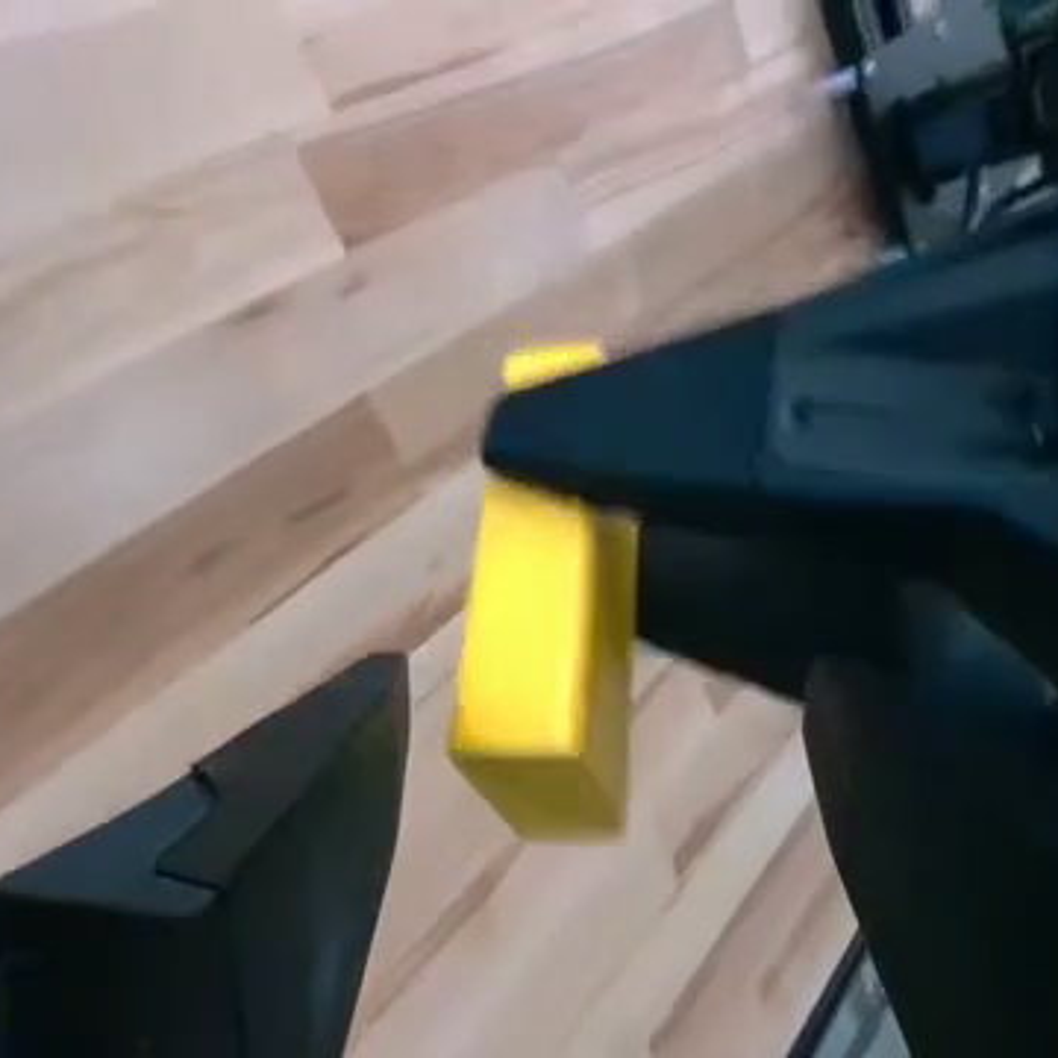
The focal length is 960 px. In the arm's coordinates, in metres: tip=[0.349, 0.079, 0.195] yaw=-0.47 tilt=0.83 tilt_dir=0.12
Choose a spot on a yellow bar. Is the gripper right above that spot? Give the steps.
Yellow bar: at (548, 662)
Spot straight below the gripper: (602, 701)
Gap right in the picture ≈ -0.008 m
Gap up in the picture ≈ 0.005 m
Picture right, in the arm's axes = (cos(yaw), sin(yaw)) = (cos(-0.47), sin(-0.47)) = (0.892, -0.453)
Picture up, in the arm's axes = (-sin(yaw), cos(yaw)) = (0.453, 0.892)
Move = gap right · picture right + gap up · picture up = -0.008 · (0.892, -0.453) + 0.005 · (0.453, 0.892) = (-0.005, 0.008) m
Target = tip + move = (0.349, 0.079) + (-0.005, 0.008) = (0.344, 0.087) m
Length of the move = √((-0.005)² + 0.008²) = 0.009 m
Lined up (within 0.02 m)? 0.009 < 0.02, so yes
